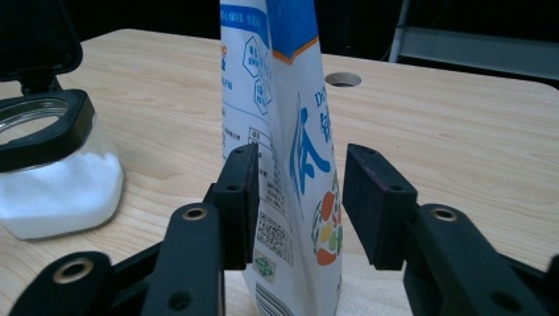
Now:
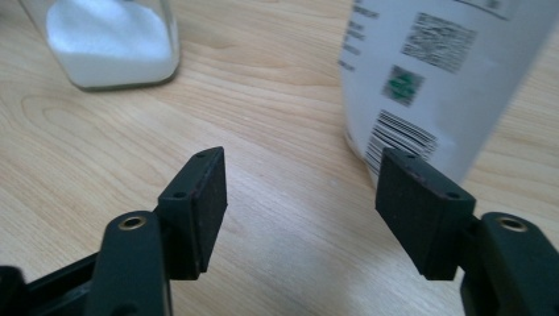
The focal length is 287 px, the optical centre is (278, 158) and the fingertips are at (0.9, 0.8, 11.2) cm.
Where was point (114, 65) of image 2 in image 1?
[51, 221]
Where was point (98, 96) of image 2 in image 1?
[38, 246]
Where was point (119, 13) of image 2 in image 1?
[60, 170]
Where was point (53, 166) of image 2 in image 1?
out of view
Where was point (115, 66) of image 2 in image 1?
[52, 222]
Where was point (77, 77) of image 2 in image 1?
[19, 233]
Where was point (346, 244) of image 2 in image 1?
out of view
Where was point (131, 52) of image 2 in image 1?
[66, 207]
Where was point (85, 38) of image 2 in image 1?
[23, 203]
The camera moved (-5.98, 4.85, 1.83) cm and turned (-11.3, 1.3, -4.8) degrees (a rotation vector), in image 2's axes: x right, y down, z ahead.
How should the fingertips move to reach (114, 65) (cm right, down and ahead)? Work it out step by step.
Same point in image 1: (51, 221)
Lens distortion: small
Corrected for the turn = (51, 221) rotated by (11.3, -1.3, 4.8) degrees = (42, 145)
Disparity in y = 145 − 65 = 80 px
Pixels from centre = 145 − 158 = -13 px
Depth = (focal length × move down − pixels from centre × move ahead) / disparity = (287 × 4.85 − (-13) × 1.83) / 80 = (1391.95 − (-23.79)) / 80 = 1415.74 / 80 = 17.7 cm
Right of the camera ≈ -10.3 cm
Down from the camera ≈ -5.8 cm
Offset = (right, down, depth) − fingertips = (-10.3, -5.8, 17.7) − (0.9, 0.8, 11.2) = (-11.2, -6.6, 6.5) cm
Is that point where the fingertips would close? no
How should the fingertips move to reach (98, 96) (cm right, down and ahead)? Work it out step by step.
Same point in image 1: (38, 246)
Lens distortion: small
Corrected for the turn = (38, 246) rotated by (11.3, -1.3, 4.8) degrees = (31, 168)
Disparity in y = 168 − 96 = 72 px
Pixels from centre = 168 − 158 = 10 px
Depth = (focal length × move down − pixels from centre × move ahead) / disparity = (287 × 4.85 − 10 × 1.83) / 72 = (1391.95 − 18.3) / 72 = 1373.65 / 72 = 19.1 cm
Right of the camera = (x − centre x) × depth / focal length = (98 − 278) × 19.1 / 287 = -12.0 cm
Down from the camera = (y − centre y) × depth / focal length = (96 − 158) × 19.1 / 287 = -4.1 cm
Offset = (right, down, depth) − fingertips = (-12.0, -4.1, 19.1) − (0.9, 0.8, 11.2) = (-12.9, -4.9, 7.9) cm
Is that point where the fingertips would close? no
